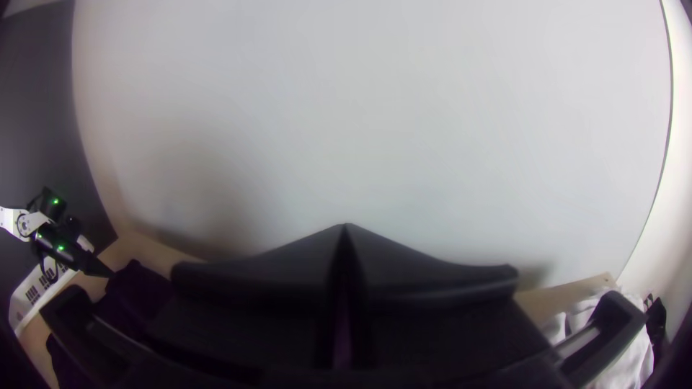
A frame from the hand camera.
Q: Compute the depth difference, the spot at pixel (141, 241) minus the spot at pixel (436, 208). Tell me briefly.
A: Something like 9.3 centimeters.
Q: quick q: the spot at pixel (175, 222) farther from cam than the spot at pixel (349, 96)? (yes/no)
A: yes
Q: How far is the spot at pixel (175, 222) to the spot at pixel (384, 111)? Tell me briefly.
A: Best guess: 67.3 centimeters.
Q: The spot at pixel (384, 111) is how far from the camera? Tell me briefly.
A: Somewhere near 35.2 centimeters.
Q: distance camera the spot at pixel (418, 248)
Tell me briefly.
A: 42.6 centimeters.
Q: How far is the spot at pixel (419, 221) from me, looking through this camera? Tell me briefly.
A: It's about 40.4 centimeters away.
